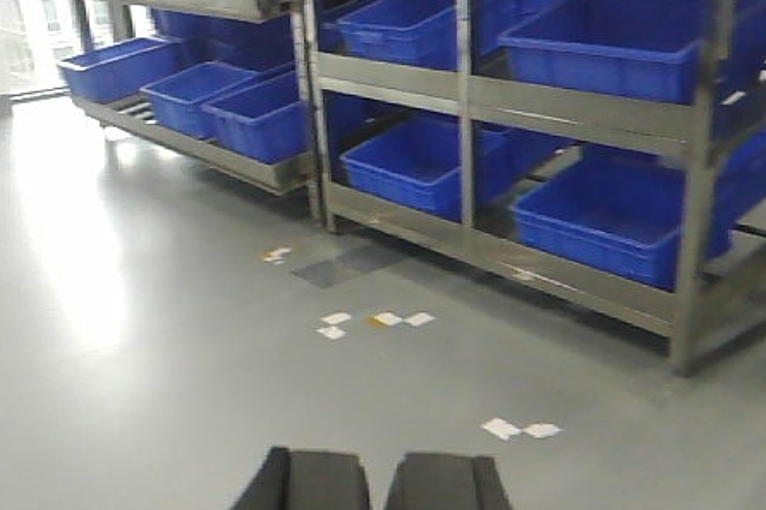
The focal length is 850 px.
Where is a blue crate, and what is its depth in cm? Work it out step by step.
Location: (105, 74)
Edge pixels: (69, 85), (181, 52)
Size in pixels = √((181 − 69)² + (85 − 52)²) = 117 px
Real size ≈ 50.9 cm
Distance = focal length × real size ÷ size in pixels = 850 × 50.9 ÷ 117 = 369.8 cm
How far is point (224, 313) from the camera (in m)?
2.225
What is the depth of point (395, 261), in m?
2.453
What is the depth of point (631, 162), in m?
2.122
